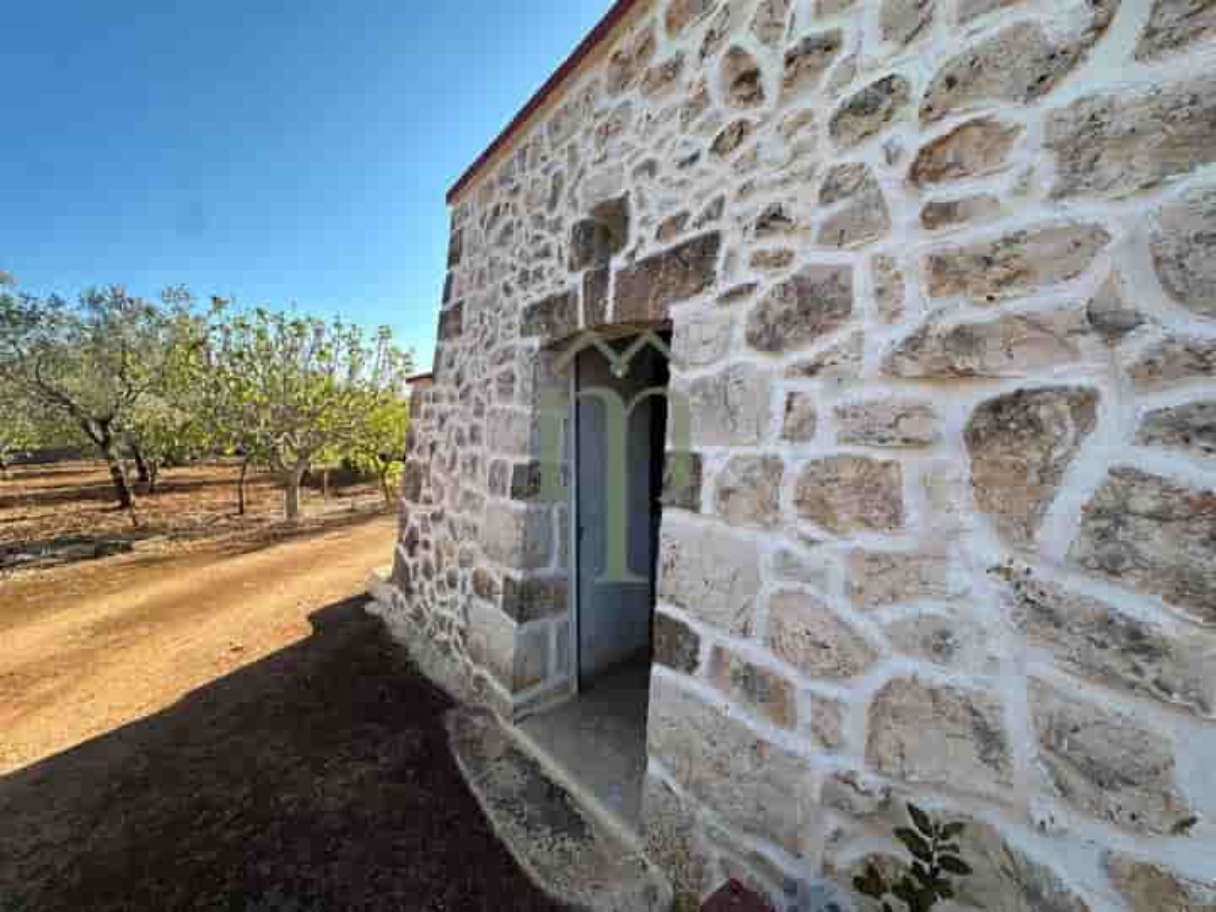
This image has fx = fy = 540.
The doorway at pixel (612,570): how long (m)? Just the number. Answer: 2.033
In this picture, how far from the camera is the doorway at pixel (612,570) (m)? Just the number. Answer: 2.405
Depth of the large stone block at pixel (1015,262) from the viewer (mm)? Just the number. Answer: 951
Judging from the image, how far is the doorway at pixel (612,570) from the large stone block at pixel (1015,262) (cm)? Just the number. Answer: 182.6
